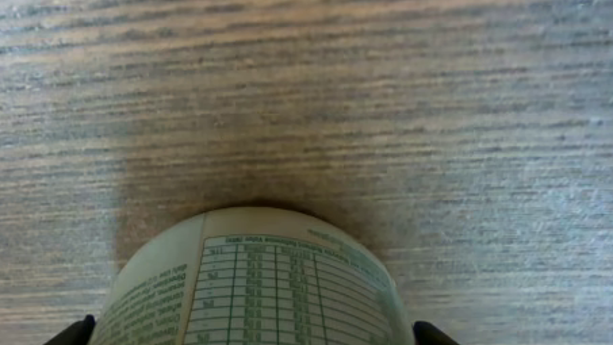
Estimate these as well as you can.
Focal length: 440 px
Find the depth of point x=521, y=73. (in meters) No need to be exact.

0.08

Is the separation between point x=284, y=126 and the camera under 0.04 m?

No

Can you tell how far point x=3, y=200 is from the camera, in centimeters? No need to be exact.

8

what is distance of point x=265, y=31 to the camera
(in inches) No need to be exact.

3

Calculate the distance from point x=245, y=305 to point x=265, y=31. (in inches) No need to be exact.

2

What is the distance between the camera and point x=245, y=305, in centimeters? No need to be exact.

6

